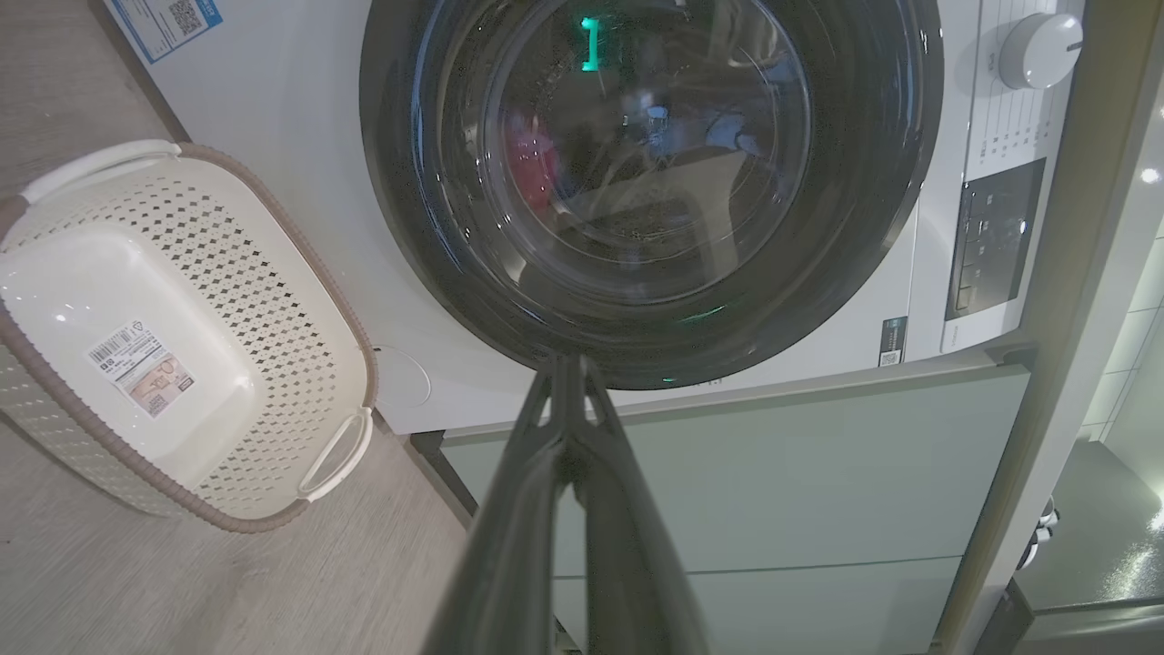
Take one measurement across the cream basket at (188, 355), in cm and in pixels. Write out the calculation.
Physical size: about 28.9 cm
Edge pixels: (188, 145), (188, 515)
Apparent size = 515 - 145 = 370 px
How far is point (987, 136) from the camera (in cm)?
37.3
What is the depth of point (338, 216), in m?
0.484
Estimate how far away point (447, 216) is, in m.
0.434
